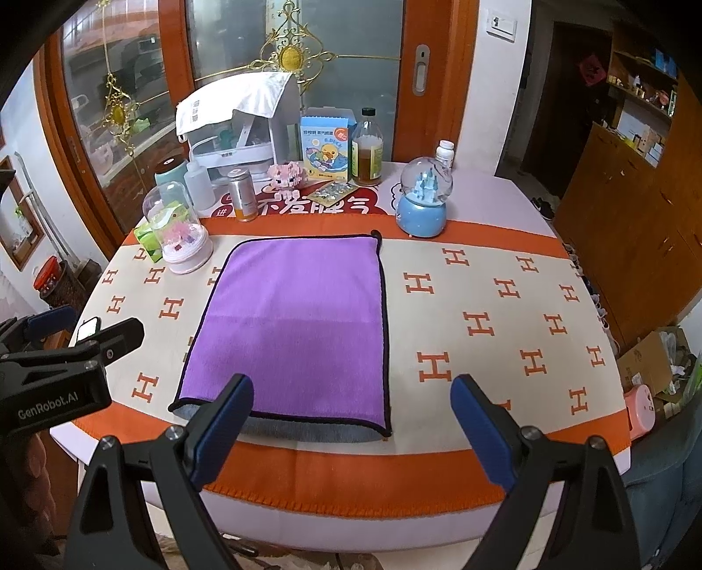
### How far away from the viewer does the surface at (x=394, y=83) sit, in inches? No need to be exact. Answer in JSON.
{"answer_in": 22}

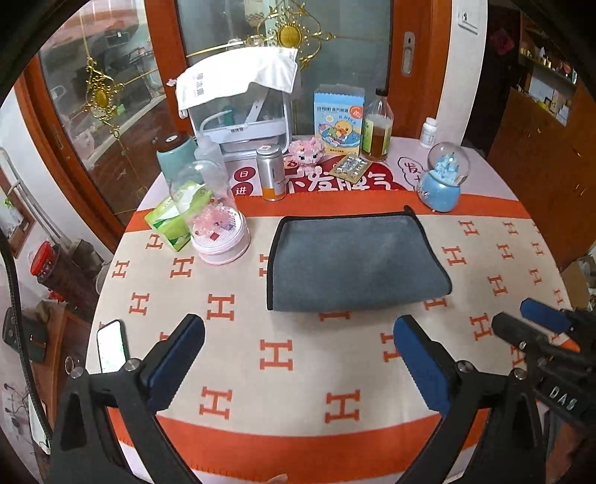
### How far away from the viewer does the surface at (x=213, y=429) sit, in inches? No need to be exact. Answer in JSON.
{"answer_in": 9}

